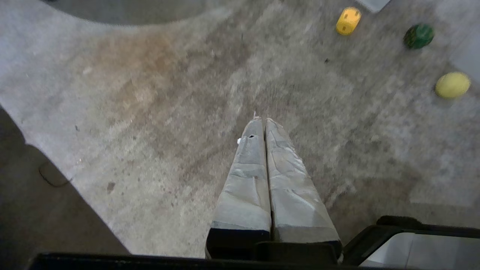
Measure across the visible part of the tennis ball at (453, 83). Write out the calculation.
Actual size ≈ 6.4 cm
Edges: (453, 72), (453, 98)
Apparent size = 98 − 72 = 26 px
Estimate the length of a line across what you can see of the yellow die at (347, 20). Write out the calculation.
Actual size ≈ 4.9 cm
Edges: (340, 17), (356, 25)
Apparent size = √((356 − 340)² + (25 − 17)²) = 18 px
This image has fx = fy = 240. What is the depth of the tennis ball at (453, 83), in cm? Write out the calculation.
Distance from the camera = focal length × actual size ÷ apparent size = 240 × 6.4 ÷ 26 = 59.1 cm
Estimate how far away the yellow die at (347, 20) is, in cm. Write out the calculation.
Distance from the camera = focal length × actual size ÷ apparent size = 240 × 4.9 ÷ 18 = 65.3 cm
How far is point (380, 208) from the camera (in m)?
0.604
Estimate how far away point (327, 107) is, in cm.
65.6
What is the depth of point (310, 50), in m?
0.690
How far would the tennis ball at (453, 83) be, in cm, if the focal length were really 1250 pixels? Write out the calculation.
Distance from the camera = focal length × actual size ÷ apparent size = 1250 × 6.4 ÷ 26 = 307.7 cm
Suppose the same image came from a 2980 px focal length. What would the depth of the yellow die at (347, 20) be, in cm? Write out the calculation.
Distance from the camera = focal length × actual size ÷ apparent size = 2980 × 4.9 ÷ 18 = 811.2 cm
